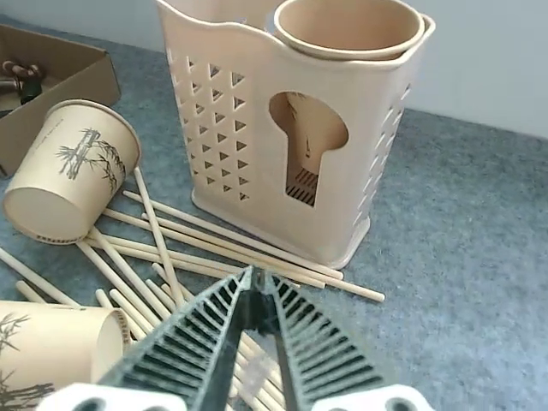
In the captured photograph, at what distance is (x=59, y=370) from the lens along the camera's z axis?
16.4 centimetres

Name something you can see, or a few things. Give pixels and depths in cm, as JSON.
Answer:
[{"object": "chopsticks", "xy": [223, 244], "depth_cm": 28.7}, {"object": "basket", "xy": [258, 145], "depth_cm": 23.8}]

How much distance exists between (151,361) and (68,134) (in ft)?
0.749

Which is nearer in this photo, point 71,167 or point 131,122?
point 71,167

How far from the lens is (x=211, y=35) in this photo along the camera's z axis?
20.1 centimetres

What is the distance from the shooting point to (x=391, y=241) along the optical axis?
0.306m

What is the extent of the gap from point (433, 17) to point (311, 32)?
214 mm

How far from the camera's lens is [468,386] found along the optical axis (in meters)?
0.228

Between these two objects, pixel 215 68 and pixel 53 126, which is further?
pixel 53 126

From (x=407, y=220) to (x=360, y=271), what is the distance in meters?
0.071

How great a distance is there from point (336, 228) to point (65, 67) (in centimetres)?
36.4

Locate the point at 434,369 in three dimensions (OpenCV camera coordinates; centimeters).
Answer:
(9.1, 9.9, 23.4)

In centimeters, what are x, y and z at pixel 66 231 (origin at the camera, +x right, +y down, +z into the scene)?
(-14.7, 1.8, 26.2)

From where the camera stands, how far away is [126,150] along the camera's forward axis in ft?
0.972

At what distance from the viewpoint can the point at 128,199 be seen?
32.0 centimetres

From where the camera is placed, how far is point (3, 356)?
16.2 cm

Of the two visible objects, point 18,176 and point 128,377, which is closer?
point 128,377

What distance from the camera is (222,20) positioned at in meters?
0.269
